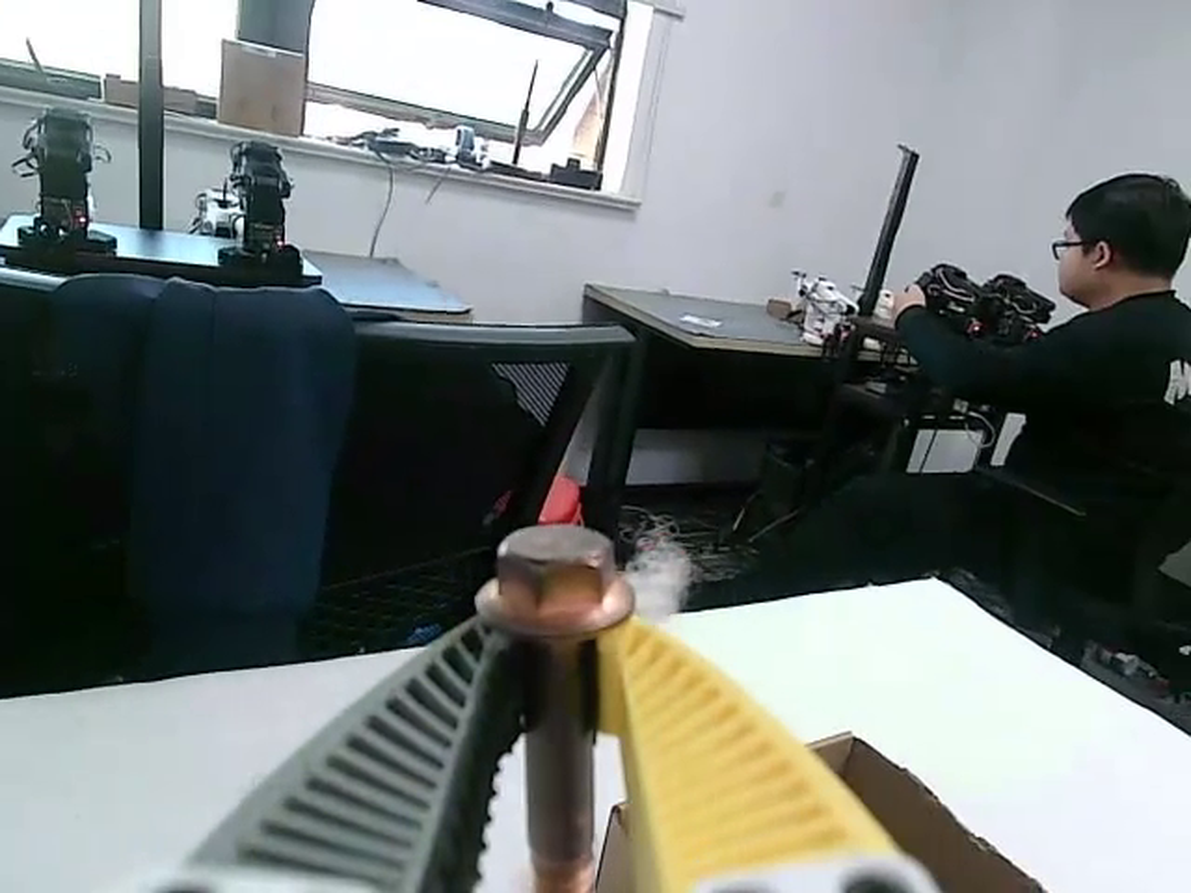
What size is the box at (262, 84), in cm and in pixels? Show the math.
True size ≈ 16.7 cm
Edges: (260, 129), (265, 48)
Apparent size = √((265 - 260)² + (129 - 48)²) = 81 px
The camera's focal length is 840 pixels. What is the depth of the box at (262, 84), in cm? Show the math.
Distance = focal length · true size / apparent size = 840 · 16.7 / 81 = 173.2 cm
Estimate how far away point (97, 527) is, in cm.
49.3
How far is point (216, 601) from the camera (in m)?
0.487
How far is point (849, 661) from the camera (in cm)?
59.8
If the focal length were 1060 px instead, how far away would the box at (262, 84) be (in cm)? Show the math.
Distance = focal length · true size / apparent size = 1060 · 16.7 / 81 = 218.5 cm
